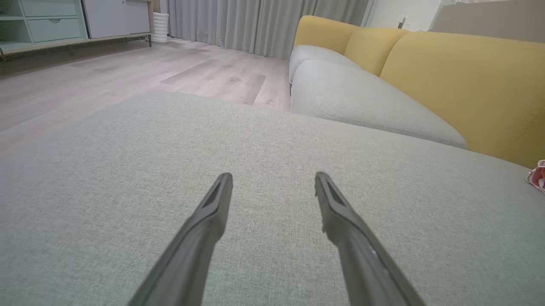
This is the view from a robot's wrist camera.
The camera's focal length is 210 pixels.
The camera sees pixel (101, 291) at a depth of 146 mm.
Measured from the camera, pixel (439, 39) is 1021 mm away.
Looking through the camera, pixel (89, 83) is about 1330 mm away.
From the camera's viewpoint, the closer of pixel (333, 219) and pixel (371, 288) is pixel (371, 288).
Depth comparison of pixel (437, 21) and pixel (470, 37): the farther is pixel (437, 21).
